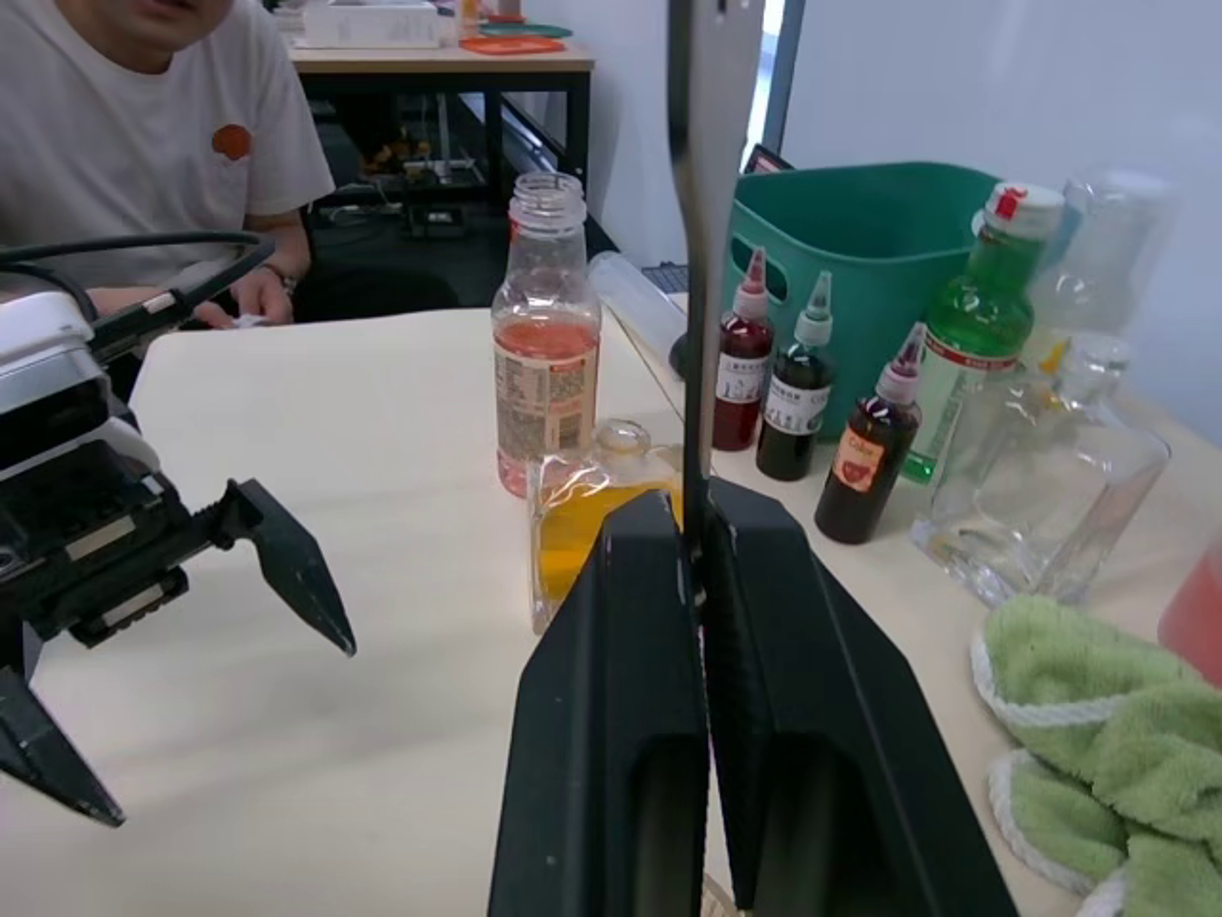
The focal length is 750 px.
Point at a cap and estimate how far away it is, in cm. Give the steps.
Pixel: (1024, 211)
Endpoints: (988, 201), (1058, 219)
Size in pixels = √((1058 - 988)² + (219 - 201)²) = 72 px
Actual size ≈ 4.0 cm
Depth = focal length · actual size / size in pixels = 750 · 4.0 / 72 = 41.7 cm
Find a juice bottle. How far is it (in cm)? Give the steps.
Pixel: (545, 306)
Endpoints: (496, 336), (599, 332)
Size in pixels = √((599 - 496)² + (336 - 332)²) = 103 px
Actual size ≈ 5.9 cm
Depth = focal length · actual size / size in pixels = 750 · 5.9 / 103 = 43.0 cm
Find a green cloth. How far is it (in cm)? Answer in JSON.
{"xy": [1110, 807], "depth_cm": 30.8}
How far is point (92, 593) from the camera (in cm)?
23.7
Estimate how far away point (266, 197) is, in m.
1.021
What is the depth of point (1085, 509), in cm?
38.8
